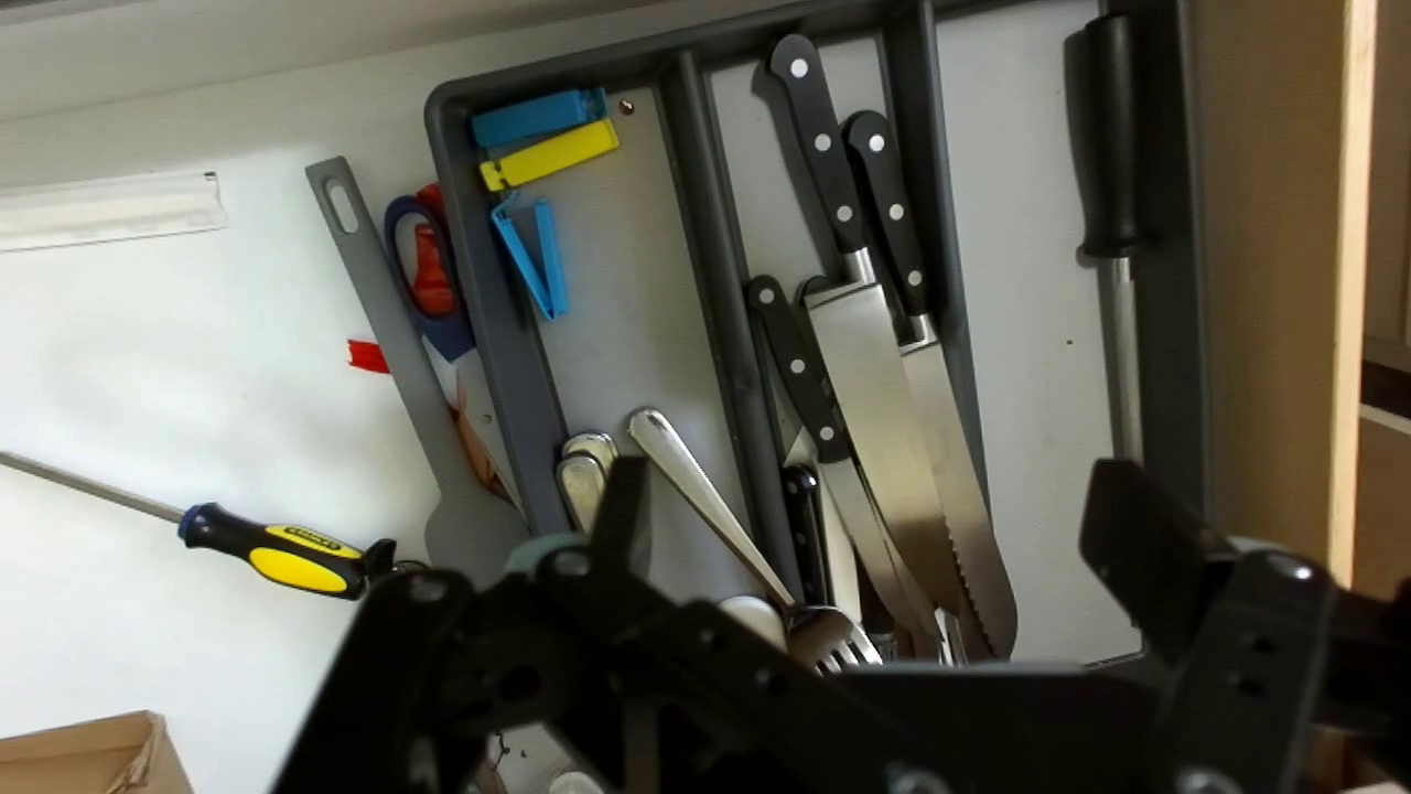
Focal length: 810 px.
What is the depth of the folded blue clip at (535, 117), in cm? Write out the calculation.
Real span ~ 6.1 cm
Endpoints: (473, 134), (605, 99)
Span in the image = sqrt((605 - 473)**2 + (134 - 99)**2) = 137 px
Distance from the camera = focal length * real span / span in the image = 810 * 6.1 / 137 = 36.1 cm
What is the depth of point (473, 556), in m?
0.434
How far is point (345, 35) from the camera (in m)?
0.353
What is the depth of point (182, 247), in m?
0.390
